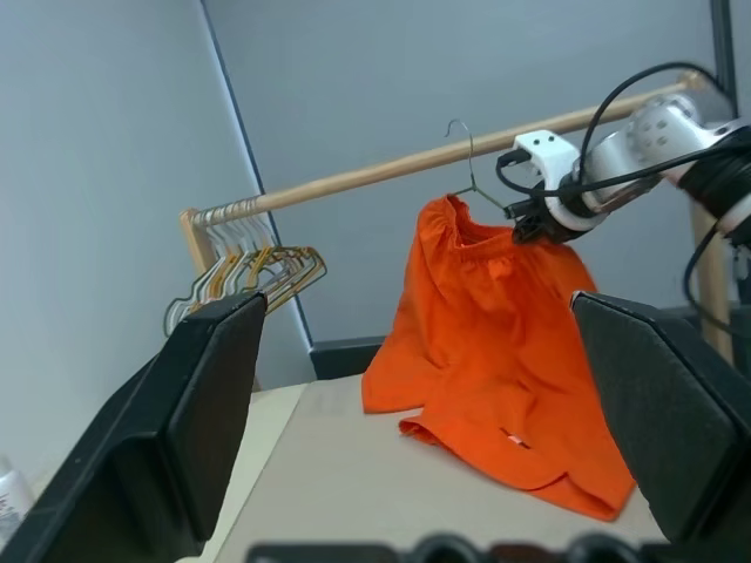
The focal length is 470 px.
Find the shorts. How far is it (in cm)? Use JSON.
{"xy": [493, 318], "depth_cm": 59.2}
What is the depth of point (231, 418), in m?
0.080
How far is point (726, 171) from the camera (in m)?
0.321
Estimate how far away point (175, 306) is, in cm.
69.9
